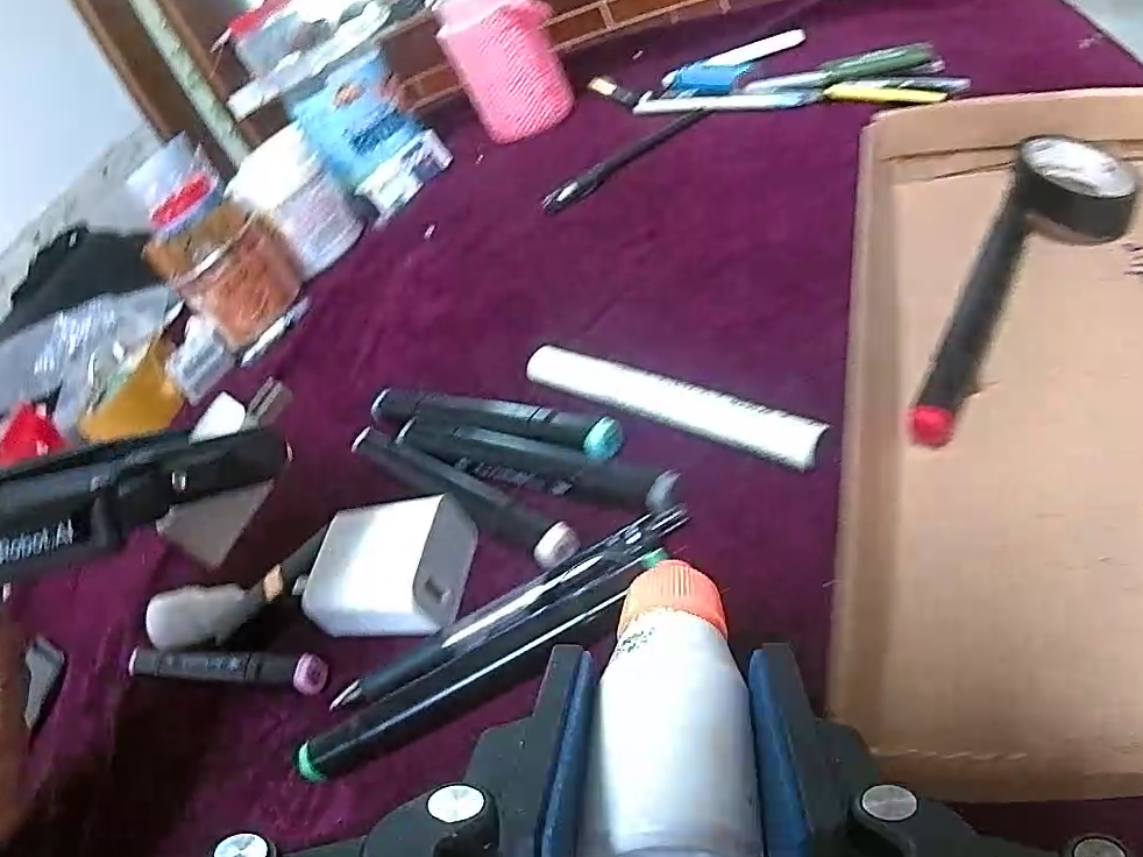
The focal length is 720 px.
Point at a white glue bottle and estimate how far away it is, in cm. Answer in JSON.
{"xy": [671, 833], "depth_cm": 8.6}
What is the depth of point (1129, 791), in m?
0.13
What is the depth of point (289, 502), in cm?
33.5
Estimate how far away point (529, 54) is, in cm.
49.8
